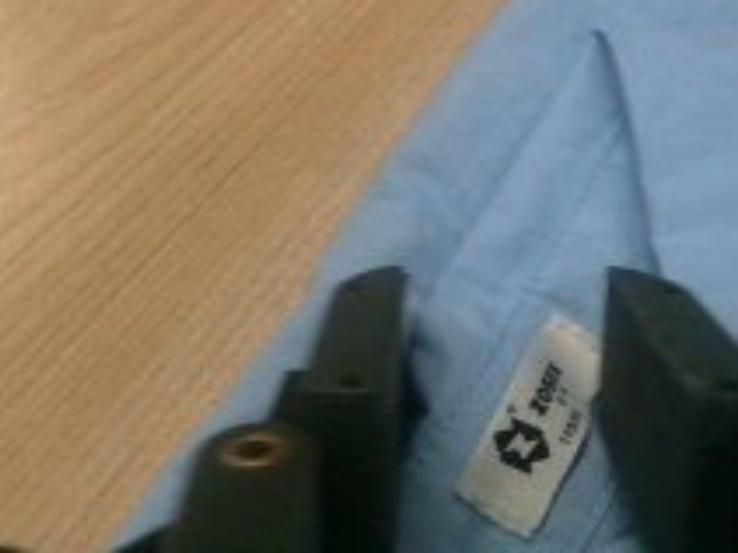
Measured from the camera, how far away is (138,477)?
0.120 metres

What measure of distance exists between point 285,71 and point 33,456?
0.275 feet

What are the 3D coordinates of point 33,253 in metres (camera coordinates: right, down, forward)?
(-0.060, -0.004, 0.143)

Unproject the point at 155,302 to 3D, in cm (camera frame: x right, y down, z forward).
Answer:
(-3.6, 0.5, 13.4)

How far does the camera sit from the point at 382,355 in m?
0.081

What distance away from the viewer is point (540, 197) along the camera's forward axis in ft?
0.386

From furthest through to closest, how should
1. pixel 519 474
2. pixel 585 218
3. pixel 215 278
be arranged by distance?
pixel 215 278, pixel 585 218, pixel 519 474

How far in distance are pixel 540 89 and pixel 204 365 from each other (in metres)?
0.074

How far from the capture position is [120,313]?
13.4 centimetres

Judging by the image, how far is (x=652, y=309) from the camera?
86 millimetres

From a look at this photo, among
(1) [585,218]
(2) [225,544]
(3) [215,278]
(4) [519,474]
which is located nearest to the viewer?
(2) [225,544]

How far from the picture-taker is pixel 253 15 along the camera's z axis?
0.533ft

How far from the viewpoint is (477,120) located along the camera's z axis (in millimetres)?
129

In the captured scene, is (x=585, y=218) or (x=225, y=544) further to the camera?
(x=585, y=218)

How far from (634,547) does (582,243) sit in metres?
0.045

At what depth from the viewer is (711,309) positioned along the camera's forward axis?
0.326ft

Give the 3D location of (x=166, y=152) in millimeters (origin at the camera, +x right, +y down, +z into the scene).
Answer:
(-38, -24, 149)

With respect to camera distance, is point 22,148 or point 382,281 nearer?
point 382,281

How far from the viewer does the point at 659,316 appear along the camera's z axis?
84 millimetres

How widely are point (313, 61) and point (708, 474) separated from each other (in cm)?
11.4

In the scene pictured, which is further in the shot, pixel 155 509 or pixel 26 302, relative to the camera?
pixel 26 302

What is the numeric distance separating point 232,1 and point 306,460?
0.123m

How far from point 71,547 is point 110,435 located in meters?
0.017
